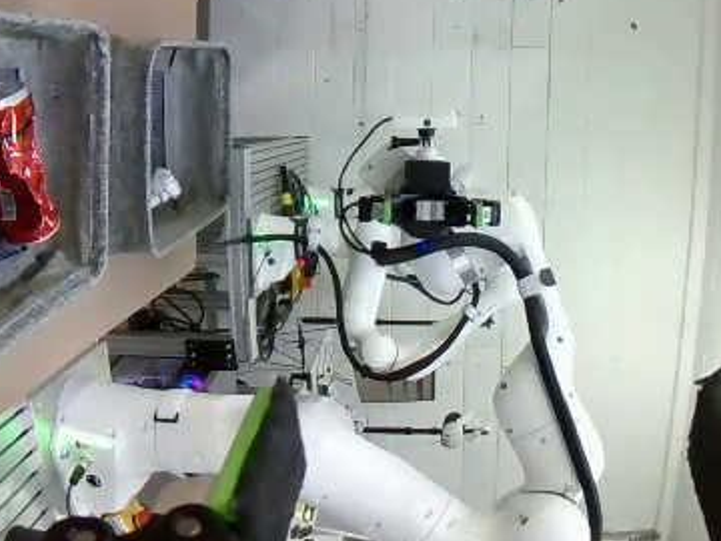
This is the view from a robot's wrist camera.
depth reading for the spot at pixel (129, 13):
79 cm
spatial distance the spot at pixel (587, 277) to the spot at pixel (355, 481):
298 cm
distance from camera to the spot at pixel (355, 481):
84 cm
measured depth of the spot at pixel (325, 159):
352 cm
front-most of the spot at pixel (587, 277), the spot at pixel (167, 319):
The spot at pixel (167, 319)
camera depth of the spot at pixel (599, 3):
322 cm
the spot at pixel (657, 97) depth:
331 cm
